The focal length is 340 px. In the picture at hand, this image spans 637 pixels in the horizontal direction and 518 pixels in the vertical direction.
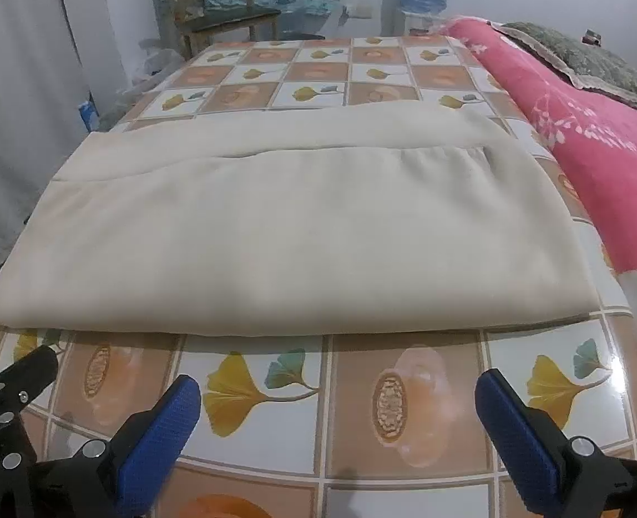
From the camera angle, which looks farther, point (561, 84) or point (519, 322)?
point (561, 84)

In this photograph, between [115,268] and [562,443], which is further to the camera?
[115,268]

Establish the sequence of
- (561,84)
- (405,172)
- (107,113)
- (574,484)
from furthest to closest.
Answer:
(107,113)
(561,84)
(405,172)
(574,484)

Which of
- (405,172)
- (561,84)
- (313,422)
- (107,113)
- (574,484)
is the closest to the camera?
(574,484)

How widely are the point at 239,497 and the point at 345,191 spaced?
202 mm

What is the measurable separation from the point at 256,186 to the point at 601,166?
36.2 centimetres

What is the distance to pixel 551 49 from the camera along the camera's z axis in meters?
0.489

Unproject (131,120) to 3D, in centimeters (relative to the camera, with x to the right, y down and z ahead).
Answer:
(-27.4, -20.5, 41.7)

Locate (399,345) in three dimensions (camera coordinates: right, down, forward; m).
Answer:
(0.050, 0.053, 0.200)

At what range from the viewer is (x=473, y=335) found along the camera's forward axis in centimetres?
19.9

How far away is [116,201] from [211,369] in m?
0.171

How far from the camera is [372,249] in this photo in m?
0.203

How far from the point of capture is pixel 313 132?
0.288 m

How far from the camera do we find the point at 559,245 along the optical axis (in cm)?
20.0

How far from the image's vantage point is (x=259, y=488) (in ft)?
0.495

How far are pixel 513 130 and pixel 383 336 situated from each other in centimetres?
31.5

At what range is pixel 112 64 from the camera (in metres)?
1.339

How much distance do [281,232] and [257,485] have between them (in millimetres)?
149

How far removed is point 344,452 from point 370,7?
86.31 inches

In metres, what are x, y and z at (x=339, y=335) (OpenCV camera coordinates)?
(0.013, 0.047, 0.207)

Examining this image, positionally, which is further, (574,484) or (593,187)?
(593,187)

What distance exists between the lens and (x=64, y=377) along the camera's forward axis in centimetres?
19.2

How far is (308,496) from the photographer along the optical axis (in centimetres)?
14.8
